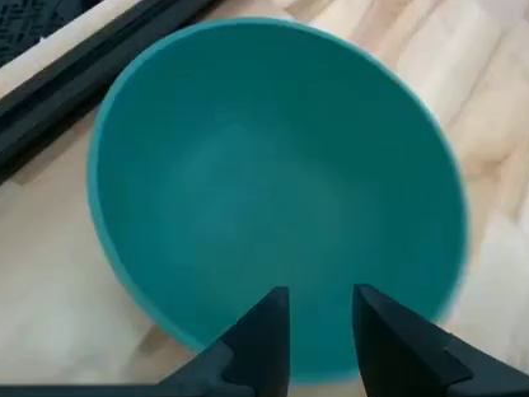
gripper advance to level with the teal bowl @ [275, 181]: 119 millimeters
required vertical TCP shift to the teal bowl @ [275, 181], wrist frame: 6 millimeters up
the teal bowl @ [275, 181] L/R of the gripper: Left
